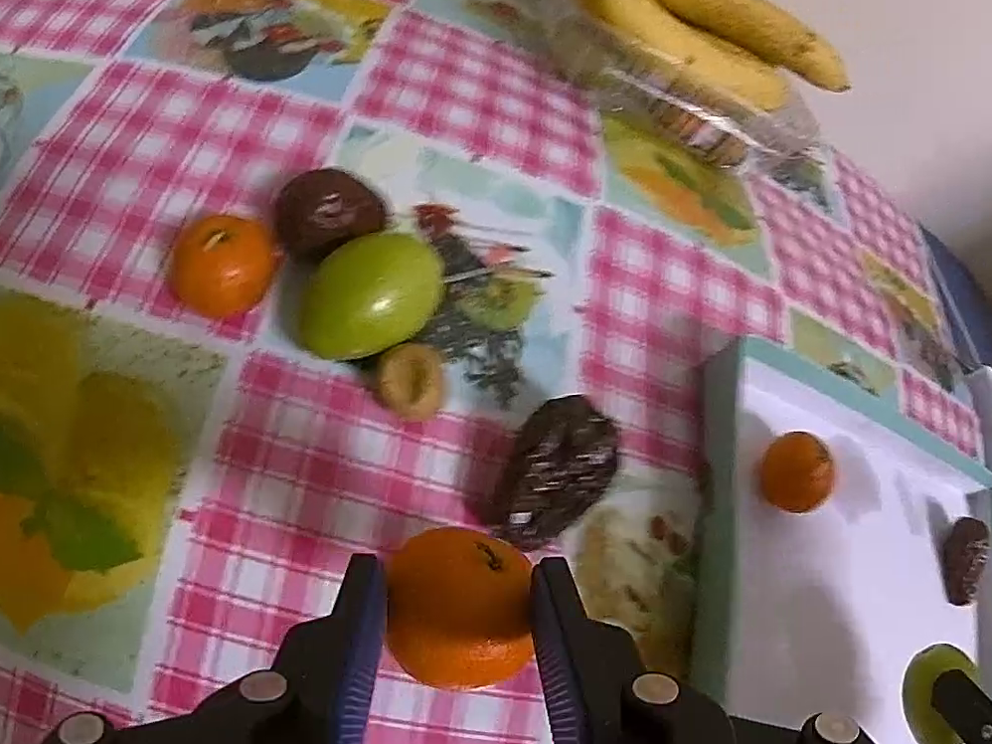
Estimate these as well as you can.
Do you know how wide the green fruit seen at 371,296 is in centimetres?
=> 5.2
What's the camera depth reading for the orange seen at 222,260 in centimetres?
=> 18.3
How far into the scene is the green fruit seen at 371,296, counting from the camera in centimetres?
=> 19.0
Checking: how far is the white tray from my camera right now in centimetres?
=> 23.7
